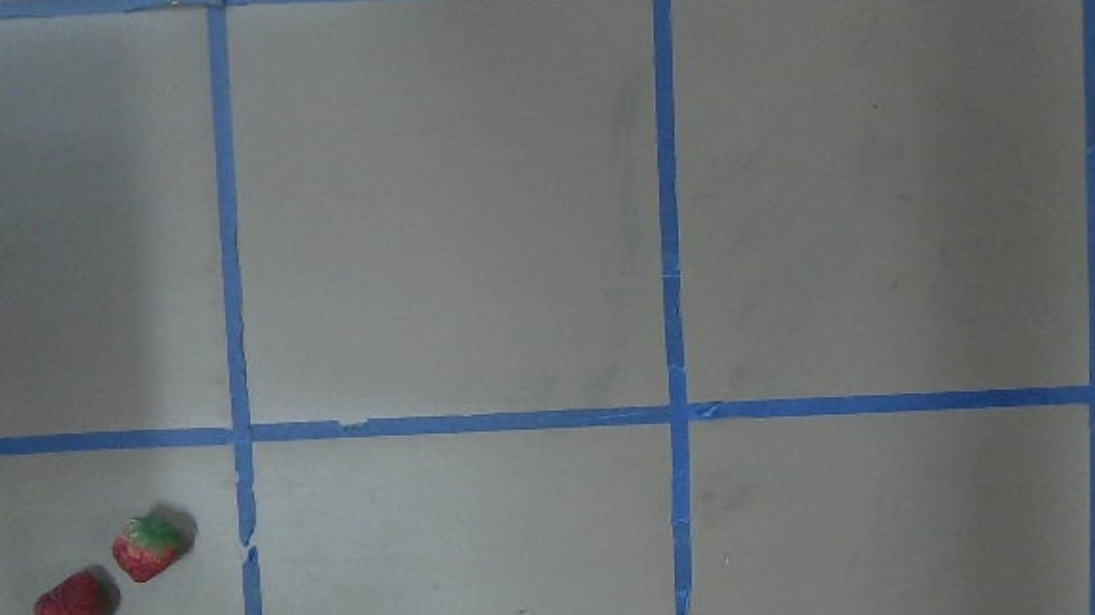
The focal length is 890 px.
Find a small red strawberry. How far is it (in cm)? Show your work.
Location: (150, 545)
Endpoints: (126, 525), (168, 567)
Size in pixels = sqrt((168 - 126)^2 + (567 - 525)^2) = 59 px
Real size ≈ 3.1 cm
Distance = focal length * real size / size in pixels = 890 * 3.1 / 59 = 46.8 cm
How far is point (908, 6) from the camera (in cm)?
48.1
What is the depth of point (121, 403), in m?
0.490
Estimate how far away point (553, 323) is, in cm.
49.1
